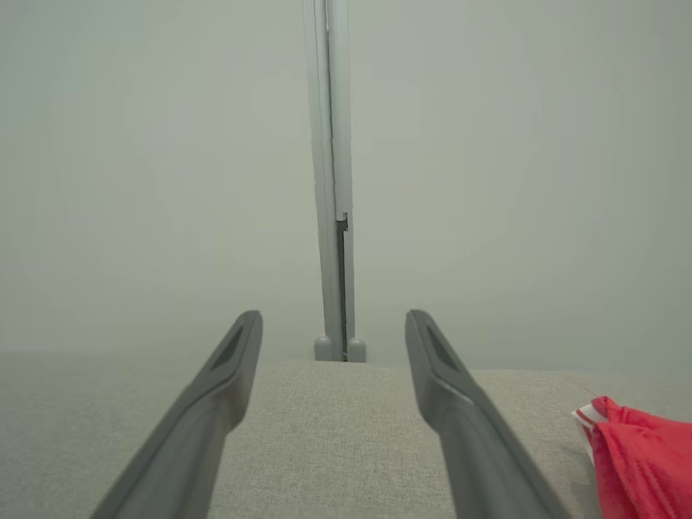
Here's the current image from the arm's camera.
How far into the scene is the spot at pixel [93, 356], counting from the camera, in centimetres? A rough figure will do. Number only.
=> 46
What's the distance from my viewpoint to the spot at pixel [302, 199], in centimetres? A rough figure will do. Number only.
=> 68
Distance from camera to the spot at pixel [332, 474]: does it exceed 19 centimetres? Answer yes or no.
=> yes
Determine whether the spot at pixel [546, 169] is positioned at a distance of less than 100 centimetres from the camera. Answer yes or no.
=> yes
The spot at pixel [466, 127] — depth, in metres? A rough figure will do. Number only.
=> 0.61
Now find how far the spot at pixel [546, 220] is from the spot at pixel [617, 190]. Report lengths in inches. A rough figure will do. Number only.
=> 4
